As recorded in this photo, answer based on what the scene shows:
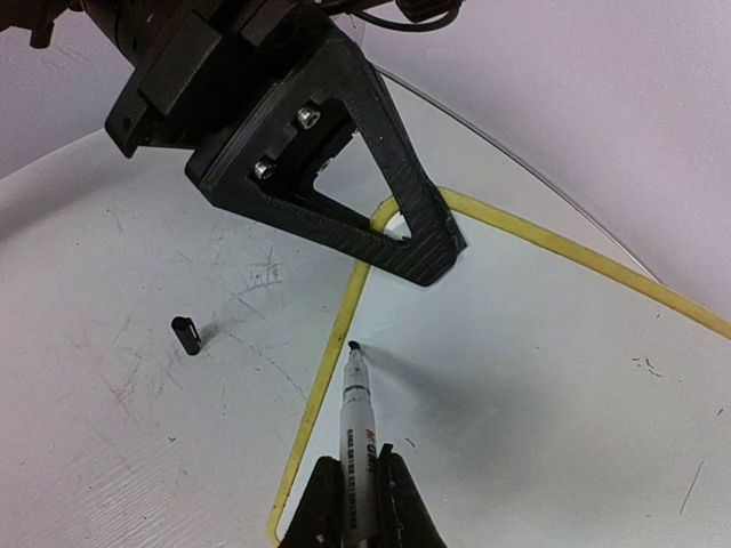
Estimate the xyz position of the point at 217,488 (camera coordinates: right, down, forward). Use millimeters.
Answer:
(-91, 138, 220)

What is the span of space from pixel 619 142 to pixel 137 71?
1.673 feet

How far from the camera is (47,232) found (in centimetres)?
32.2

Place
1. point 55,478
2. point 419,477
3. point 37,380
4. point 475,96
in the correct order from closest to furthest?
point 419,477 < point 55,478 < point 37,380 < point 475,96

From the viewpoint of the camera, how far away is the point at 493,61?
0.48 m

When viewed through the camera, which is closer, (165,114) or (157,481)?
(165,114)

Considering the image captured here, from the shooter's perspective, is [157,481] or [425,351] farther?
[157,481]

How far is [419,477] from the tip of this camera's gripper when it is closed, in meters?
0.06

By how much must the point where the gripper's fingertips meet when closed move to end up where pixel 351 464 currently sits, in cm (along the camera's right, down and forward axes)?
(-0.4, -0.7, -0.8)

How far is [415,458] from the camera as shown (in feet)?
0.47

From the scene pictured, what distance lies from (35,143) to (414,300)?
0.56 m

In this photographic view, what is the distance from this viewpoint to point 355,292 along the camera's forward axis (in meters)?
0.14

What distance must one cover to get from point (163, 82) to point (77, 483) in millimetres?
267

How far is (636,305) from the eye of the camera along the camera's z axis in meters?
0.10

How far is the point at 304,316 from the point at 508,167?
1.120 ft

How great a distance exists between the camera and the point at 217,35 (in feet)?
0.27

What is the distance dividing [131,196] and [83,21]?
0.25 meters

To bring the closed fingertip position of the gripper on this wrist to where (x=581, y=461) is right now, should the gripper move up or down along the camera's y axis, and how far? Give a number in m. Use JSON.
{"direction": "down", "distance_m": 0.019}

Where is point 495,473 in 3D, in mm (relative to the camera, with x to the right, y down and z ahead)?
(53, 76, 133)

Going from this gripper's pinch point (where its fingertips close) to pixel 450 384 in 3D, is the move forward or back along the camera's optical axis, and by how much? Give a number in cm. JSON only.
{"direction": "forward", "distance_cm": 3.8}

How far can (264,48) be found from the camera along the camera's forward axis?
0.288 ft

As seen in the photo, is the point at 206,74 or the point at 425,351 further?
the point at 425,351

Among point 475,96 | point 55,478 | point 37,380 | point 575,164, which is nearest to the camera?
point 55,478

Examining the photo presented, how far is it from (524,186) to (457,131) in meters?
0.13

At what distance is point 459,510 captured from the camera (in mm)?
142

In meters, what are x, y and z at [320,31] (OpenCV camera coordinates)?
(-0.010, -0.068, 0.095)

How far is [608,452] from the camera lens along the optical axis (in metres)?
0.12
